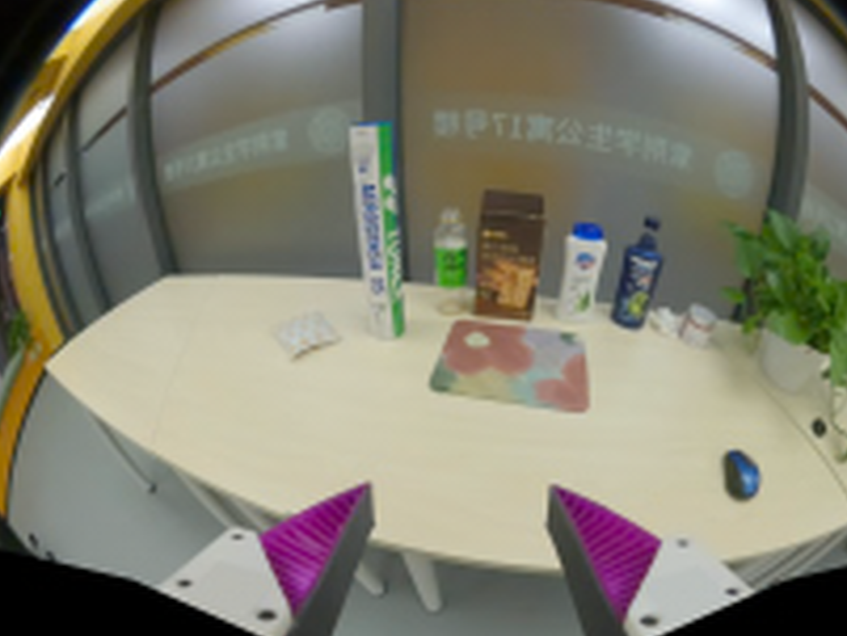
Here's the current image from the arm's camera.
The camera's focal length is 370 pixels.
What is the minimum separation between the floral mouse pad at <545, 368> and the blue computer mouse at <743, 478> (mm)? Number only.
243
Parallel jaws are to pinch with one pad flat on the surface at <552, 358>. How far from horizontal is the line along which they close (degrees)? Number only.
89
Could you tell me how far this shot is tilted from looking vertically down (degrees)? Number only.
57
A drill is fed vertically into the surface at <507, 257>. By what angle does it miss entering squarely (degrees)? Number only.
89
